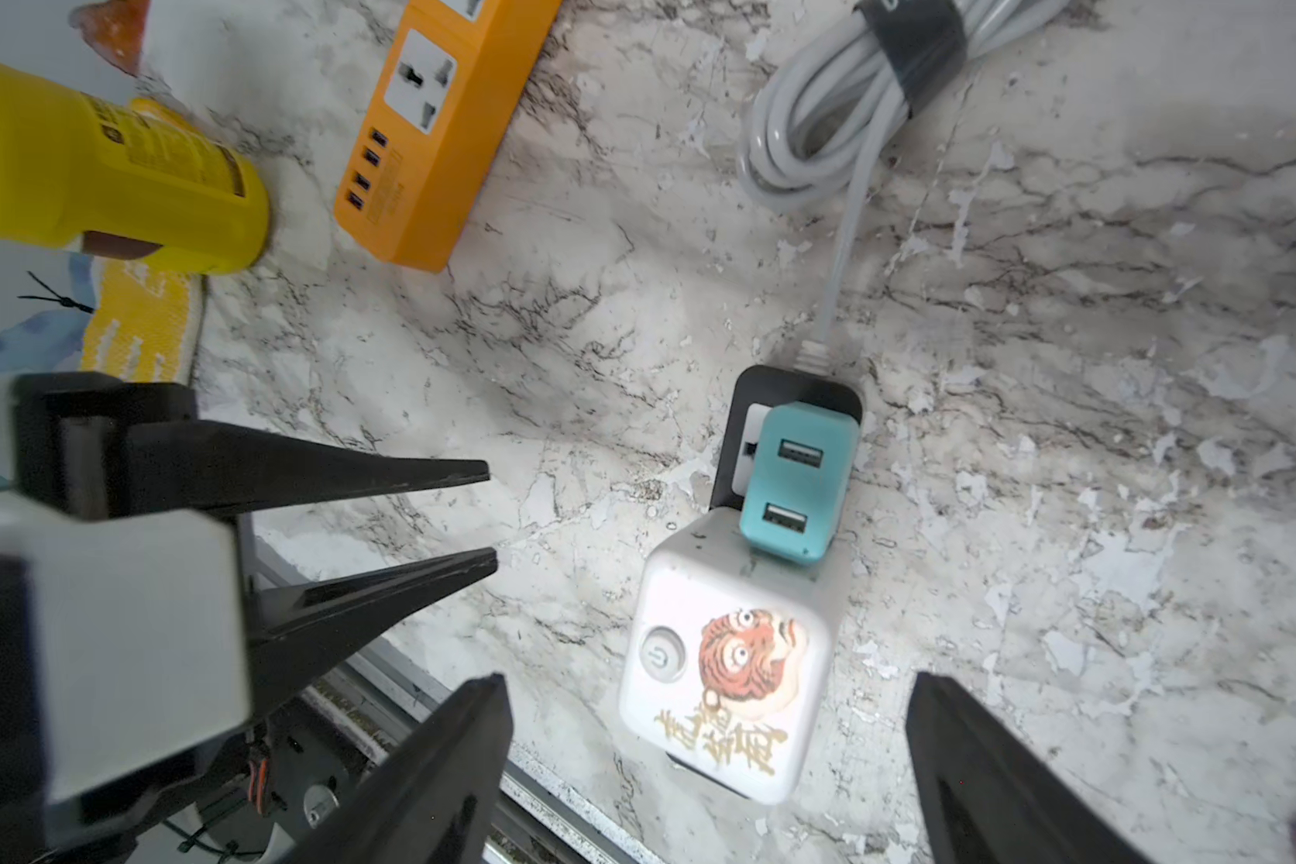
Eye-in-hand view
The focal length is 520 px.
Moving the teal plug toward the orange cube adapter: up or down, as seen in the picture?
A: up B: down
A

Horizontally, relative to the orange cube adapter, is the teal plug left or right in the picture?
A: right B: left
A

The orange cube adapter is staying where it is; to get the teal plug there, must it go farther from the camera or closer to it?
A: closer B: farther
B

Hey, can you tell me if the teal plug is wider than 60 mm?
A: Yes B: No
B

